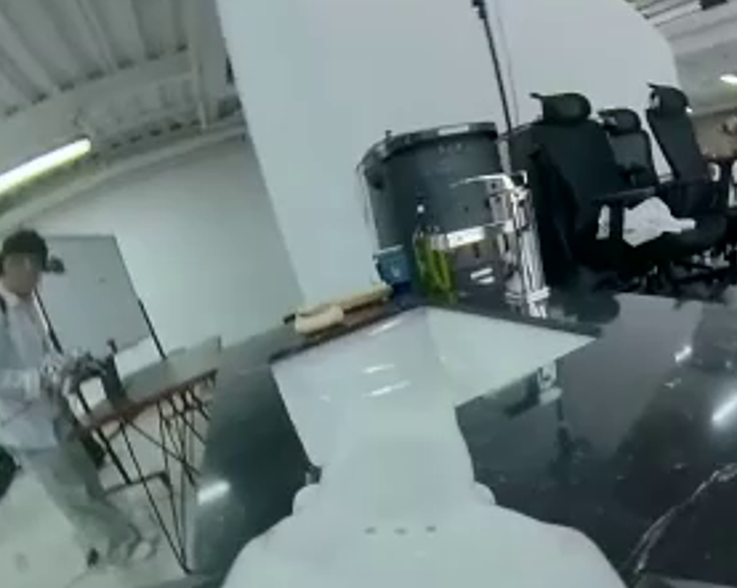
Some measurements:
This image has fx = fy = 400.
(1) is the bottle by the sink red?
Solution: no, it's yellow-green
(2) How much is the distance from pixel x=107, y=83 to the black marble counter at x=735, y=435? (in feet)
Solution: The segment joining pixel x=107, y=83 and the black marble counter at x=735, y=435 has a length of 14.2 ft.
(3) Distance of the black marble counter at x=735, y=435 from the lens? (in feet)
Solution: The z-distance from the camera to the black marble counter at x=735, y=435 is 0.5 ft.
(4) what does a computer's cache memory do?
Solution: It keeps frequently used data close to the processor so it can be accessed faster.
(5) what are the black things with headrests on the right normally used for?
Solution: sitting at a desk
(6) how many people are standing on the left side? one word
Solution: One
